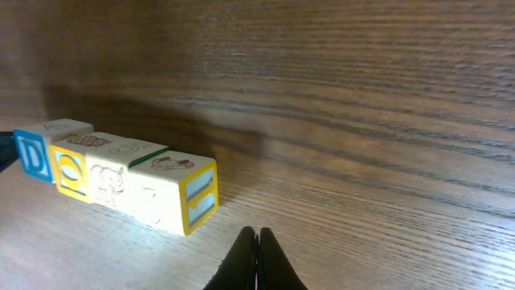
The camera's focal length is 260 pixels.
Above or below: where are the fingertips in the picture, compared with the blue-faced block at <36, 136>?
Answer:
In the picture, the fingertips are below the blue-faced block at <36, 136>.
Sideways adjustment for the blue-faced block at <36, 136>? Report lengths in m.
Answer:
I'd say 0.125 meters left.
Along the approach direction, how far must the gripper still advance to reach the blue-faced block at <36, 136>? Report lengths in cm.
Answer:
Something like 6.3 centimeters.
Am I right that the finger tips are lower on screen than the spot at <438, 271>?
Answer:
No.
